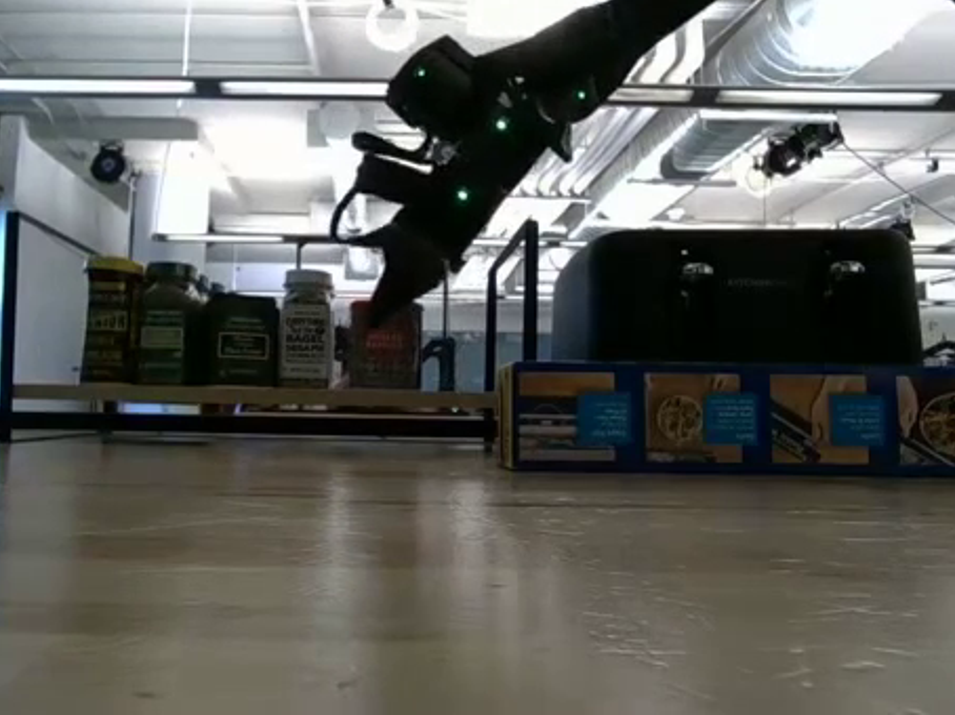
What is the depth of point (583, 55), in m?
0.493
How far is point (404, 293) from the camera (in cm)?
56.7
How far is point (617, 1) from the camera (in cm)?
50.0
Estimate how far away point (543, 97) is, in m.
0.514
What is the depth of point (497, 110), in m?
0.519
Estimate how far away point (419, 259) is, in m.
0.482
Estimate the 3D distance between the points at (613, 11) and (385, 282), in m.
0.262
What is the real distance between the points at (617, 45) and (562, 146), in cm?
7.7
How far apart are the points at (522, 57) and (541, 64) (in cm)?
1.4
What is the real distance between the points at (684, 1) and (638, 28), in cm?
3.5
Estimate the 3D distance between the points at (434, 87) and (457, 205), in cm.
9.7
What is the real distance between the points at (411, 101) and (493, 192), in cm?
10.5
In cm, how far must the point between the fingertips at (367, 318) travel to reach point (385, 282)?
4.2
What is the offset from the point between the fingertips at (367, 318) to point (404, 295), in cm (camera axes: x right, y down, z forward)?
3.2, -1.8, -2.8
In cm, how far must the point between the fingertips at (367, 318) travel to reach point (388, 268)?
5.6
